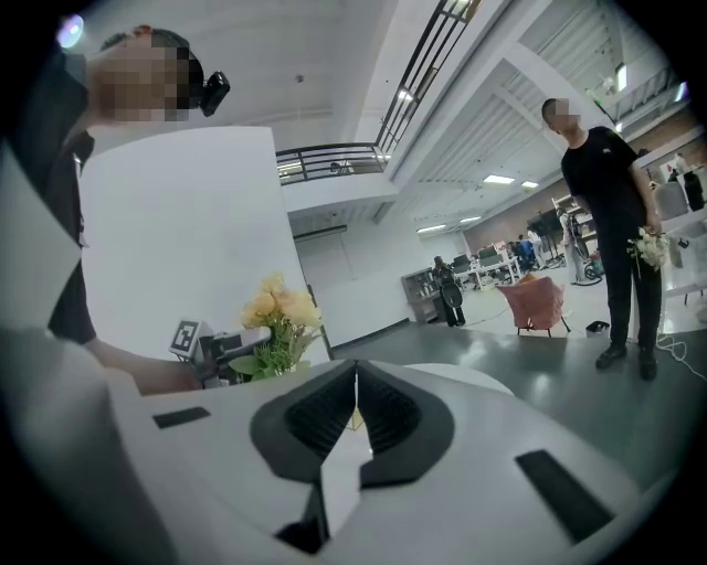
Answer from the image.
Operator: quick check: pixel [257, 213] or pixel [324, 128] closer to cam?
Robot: pixel [257, 213]
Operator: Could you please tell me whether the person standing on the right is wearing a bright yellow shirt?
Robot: No, the person on the right is wearing a black shirt.
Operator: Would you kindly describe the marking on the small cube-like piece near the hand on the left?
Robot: A black-and-white square marker pattern
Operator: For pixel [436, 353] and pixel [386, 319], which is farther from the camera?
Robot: pixel [386, 319]
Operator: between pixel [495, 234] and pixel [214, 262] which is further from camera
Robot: pixel [495, 234]
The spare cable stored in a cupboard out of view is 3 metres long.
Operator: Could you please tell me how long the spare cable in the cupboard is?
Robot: 3 metres
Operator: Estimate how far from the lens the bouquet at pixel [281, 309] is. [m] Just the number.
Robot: 0.25
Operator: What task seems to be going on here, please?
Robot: Someone seems to be handling or arranging flowers using hand-held grippers.
